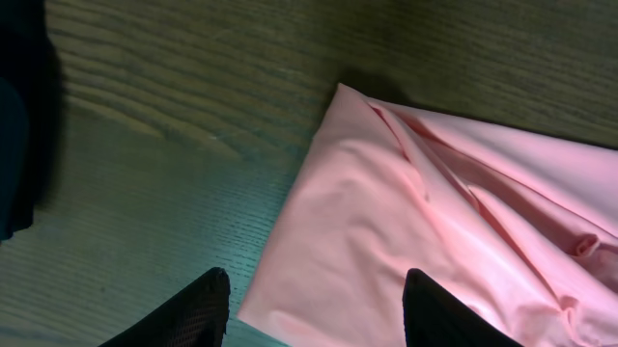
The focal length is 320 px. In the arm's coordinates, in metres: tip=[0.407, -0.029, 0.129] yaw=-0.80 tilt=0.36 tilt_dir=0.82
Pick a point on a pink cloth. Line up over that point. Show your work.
Pink cloth: at (503, 208)
Where the gripper would land: (313, 210)
Error right in the picture ≈ 0.131 m
Error up in the picture ≈ 0.000 m
Picture right, in the arm's axes = (cos(yaw), sin(yaw)) = (cos(-0.80), sin(-0.80)) = (0.697, -0.717)
Picture up, in the arm's axes = (-sin(yaw), cos(yaw)) = (0.717, 0.697)
Move = error right × picture right + error up × picture up = 0.131 × (0.697, -0.717) + 0.000 × (0.717, 0.697) = (0.091, -0.094) m
Target = tip + move = (0.407, -0.029) + (0.091, -0.094) = (0.498, -0.123) m
Distance to move = √(0.091² + (-0.094)²) = 0.131 m
Lined up before moving (within 0.02 m)? 0.131 ≥ 0.02, so no
